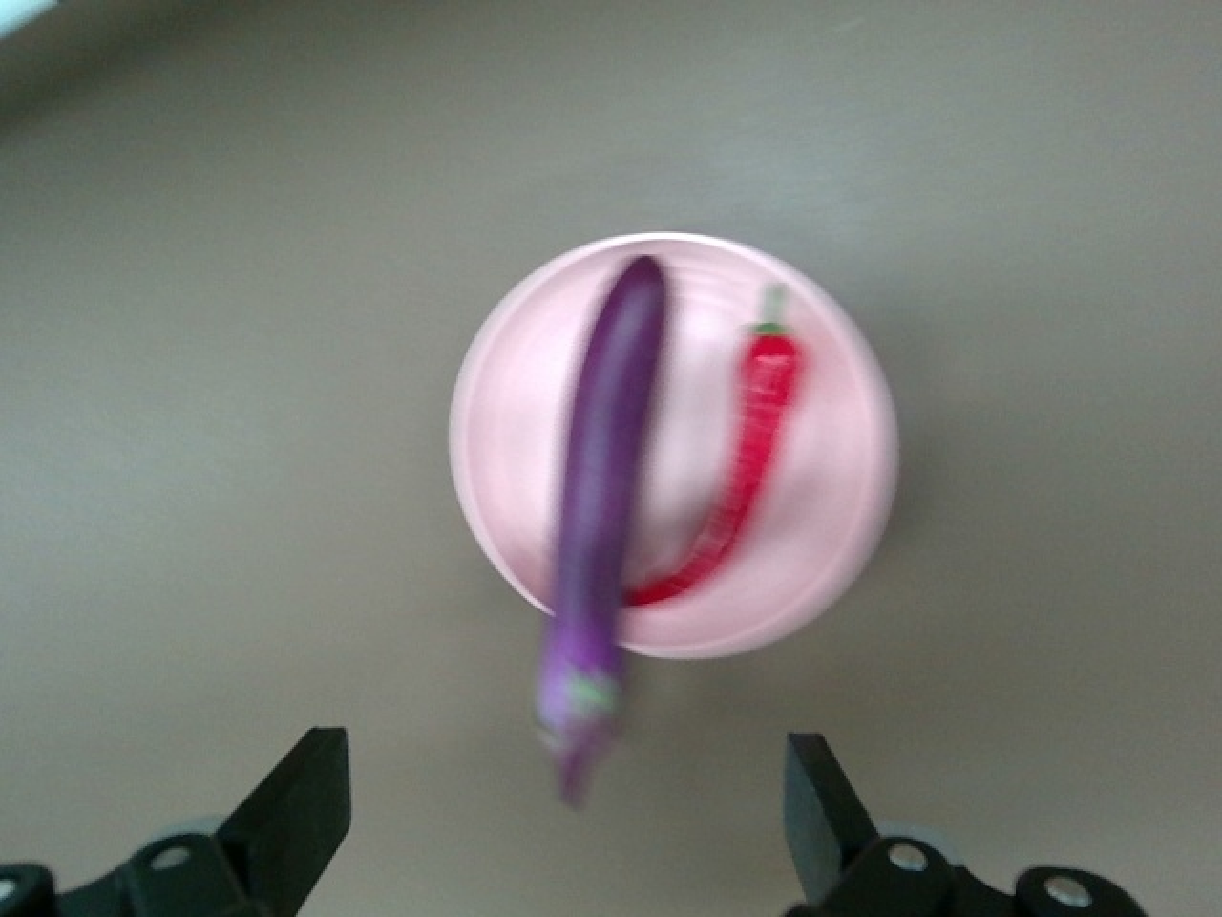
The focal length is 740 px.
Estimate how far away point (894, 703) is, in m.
0.37
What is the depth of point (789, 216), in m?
0.33
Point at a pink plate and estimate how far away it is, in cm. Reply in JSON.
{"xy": [816, 524], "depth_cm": 34.5}
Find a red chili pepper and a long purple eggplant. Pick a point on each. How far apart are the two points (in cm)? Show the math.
Red chili pepper: at (770, 371), depth ≈ 32.2 cm
Long purple eggplant: at (608, 421), depth ≈ 31.6 cm
Gap across the image ≈ 7.4 cm
Depth gap = 32.2 - 31.6 = 0.6 cm
Straight-line distance = √(gap across the image² + depth gap²) = √(7.4² + 0.6²) = 7.4 cm
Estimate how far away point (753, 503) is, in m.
0.35
